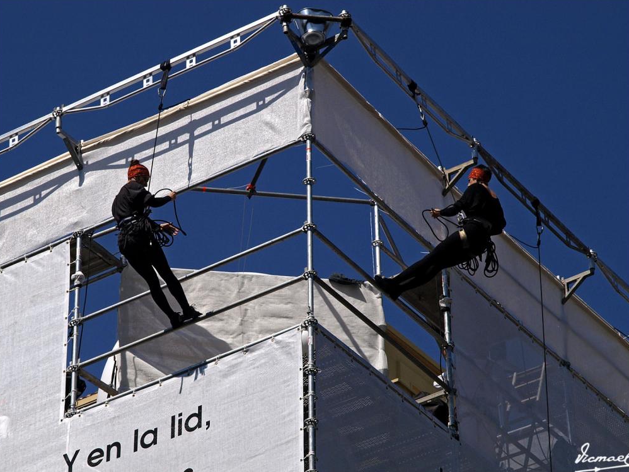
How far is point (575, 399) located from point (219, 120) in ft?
19.9

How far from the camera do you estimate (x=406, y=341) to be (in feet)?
81.9

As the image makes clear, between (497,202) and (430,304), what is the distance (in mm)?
2129

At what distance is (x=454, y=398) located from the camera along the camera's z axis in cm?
1991

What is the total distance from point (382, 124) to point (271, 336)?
3823 mm

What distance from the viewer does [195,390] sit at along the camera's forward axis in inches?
719

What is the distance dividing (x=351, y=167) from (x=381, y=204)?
658 mm

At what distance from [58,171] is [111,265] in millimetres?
1347

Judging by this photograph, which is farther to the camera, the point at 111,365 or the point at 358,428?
the point at 111,365

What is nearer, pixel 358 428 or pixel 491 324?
pixel 358 428

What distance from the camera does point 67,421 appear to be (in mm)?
19017

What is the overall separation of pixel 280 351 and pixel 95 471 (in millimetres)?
2426

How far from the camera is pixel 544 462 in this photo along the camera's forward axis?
21.2m

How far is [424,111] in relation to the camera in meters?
21.1

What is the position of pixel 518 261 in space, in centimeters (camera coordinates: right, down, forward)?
(267, 34, 2291)

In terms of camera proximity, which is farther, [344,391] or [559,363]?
[559,363]

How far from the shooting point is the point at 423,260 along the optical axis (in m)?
19.6

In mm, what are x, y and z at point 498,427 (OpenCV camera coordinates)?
(2168, 2253, 20579)

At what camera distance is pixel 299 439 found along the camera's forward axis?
17.3 meters

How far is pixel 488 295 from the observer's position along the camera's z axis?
2161 centimetres

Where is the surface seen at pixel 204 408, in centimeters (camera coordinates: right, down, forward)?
(-114, 178, 1806)
